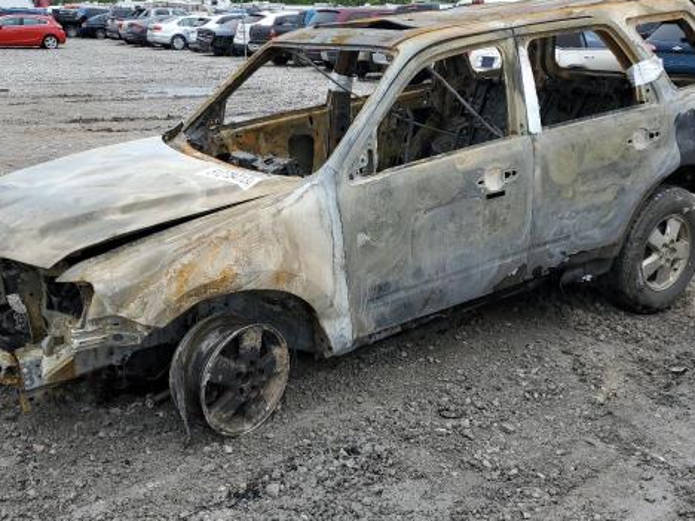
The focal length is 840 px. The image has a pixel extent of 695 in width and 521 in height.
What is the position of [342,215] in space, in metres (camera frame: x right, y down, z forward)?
(-0.02, -0.20, 3.80)

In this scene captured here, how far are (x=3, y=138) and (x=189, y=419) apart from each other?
365 inches

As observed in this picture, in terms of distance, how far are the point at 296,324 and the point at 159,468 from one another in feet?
2.98

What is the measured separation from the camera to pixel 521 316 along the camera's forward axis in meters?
5.30

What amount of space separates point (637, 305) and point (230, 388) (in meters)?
2.72

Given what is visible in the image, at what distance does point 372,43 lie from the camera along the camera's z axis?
14.0 feet

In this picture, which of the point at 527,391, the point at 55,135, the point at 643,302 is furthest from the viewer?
the point at 55,135

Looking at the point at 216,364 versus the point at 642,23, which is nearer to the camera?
the point at 216,364

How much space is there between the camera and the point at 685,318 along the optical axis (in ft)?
17.4

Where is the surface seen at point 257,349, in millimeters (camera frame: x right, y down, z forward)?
(-409, 405, 3819)

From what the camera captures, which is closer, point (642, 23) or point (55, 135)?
point (642, 23)

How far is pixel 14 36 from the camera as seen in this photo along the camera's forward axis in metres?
30.7

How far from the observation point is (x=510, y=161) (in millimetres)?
4312

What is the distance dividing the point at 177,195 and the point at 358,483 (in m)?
1.49

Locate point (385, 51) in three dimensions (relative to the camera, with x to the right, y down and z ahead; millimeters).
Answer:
(186, -1032, 4141)

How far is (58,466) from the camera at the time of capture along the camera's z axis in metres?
3.63

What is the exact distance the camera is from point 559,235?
4634 millimetres

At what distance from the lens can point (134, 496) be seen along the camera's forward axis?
3.44m

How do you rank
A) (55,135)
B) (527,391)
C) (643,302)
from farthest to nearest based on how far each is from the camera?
(55,135)
(643,302)
(527,391)

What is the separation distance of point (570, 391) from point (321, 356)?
1297 mm

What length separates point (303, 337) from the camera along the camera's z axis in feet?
13.3

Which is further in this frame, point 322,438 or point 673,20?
point 673,20

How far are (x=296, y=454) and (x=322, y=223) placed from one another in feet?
3.41
